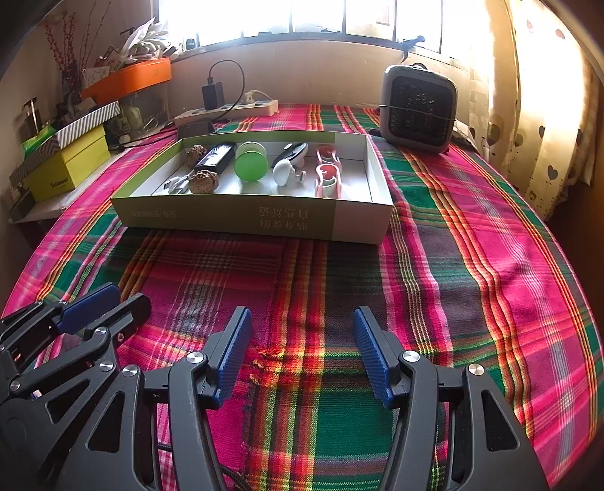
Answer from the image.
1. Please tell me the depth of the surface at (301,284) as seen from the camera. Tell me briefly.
The camera sees the surface at (301,284) at a depth of 14.2 centimeters.
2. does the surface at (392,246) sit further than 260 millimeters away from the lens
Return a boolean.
False
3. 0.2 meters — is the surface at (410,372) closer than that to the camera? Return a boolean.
True
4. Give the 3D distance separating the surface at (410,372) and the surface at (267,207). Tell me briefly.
distance from the surface at (410,372) to the surface at (267,207) is roughly 12.4 centimeters
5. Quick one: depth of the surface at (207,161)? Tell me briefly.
The surface at (207,161) lies at roughly 21.9 centimeters from the camera.
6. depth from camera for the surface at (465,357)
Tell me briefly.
The surface at (465,357) sits 10.1 centimeters from the camera.
